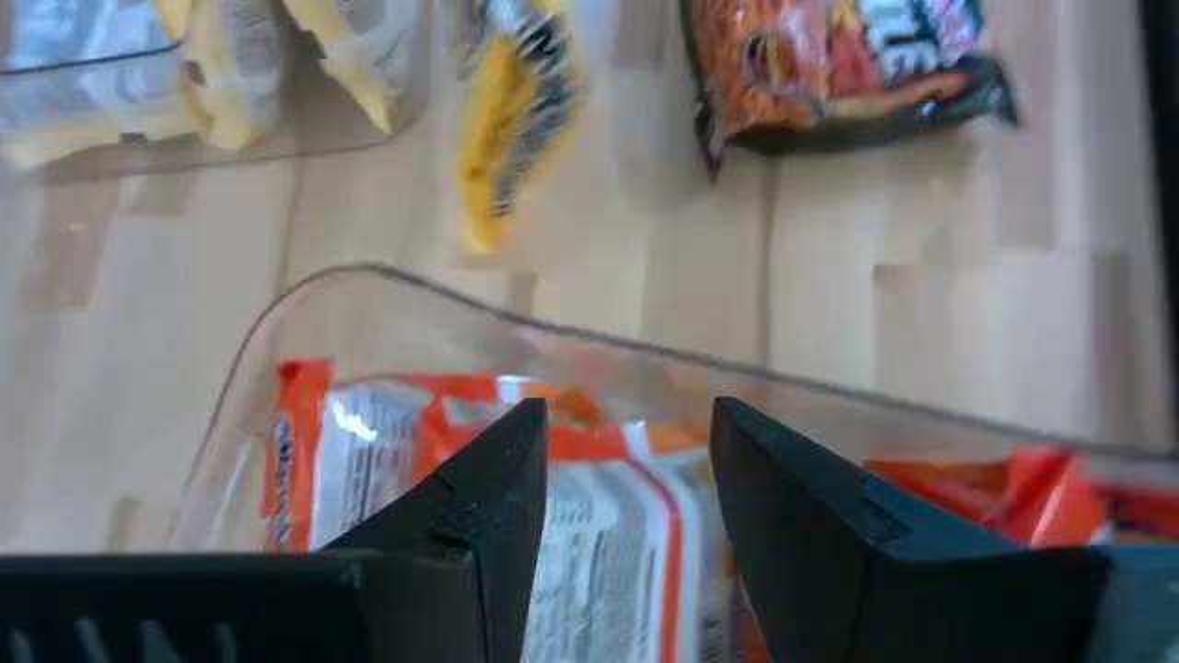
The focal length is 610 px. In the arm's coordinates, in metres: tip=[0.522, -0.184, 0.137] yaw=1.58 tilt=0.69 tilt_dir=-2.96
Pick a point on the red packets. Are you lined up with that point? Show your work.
Red packets: at (608, 498)
Going straight down, the gripper lands at: (655, 469)
Error right in the image ≈ -0.012 m
Error up in the image ≈ -0.009 m
Image right, in the arm's axes = (cos(yaw), sin(yaw)) = (cos(1.58), sin(1.58)) = (-0.009, 1.000)
Image up, in the arm's axes = (-sin(yaw), cos(yaw)) = (-1.000, -0.009)
Move = error right · image right + error up · image up = -0.012 · (-0.009, 1.000) + (-0.009) · (-1.000, -0.009) = (0.009, -0.012) m
Goal = tip + move = (0.522, -0.184) + (0.009, -0.012) = (0.531, -0.196) m
Length of the move = √(0.009² + (-0.012)²) = 0.015 m
Lined up (within 0.02 m)? 0.015 < 0.02, so yes
